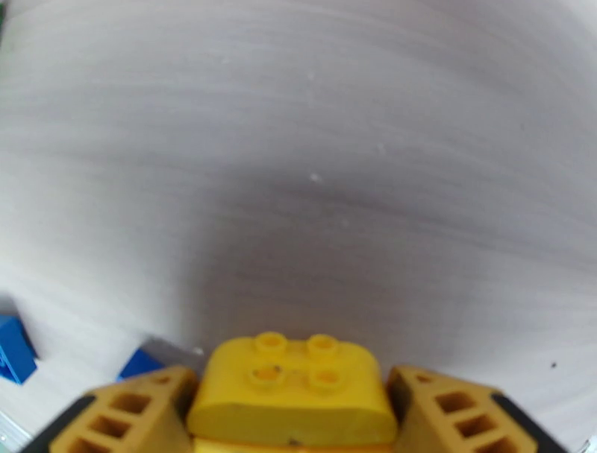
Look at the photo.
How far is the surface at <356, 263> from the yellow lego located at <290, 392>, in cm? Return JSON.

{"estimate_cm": 4.3}

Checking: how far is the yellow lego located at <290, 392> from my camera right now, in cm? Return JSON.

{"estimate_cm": 6.7}

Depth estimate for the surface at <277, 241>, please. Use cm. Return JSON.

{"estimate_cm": 9.1}

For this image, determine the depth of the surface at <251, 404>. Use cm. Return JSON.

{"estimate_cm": 6.3}

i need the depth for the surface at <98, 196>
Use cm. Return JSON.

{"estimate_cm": 8.8}

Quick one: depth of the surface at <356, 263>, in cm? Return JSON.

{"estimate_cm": 9.2}

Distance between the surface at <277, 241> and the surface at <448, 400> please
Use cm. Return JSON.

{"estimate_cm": 7.0}

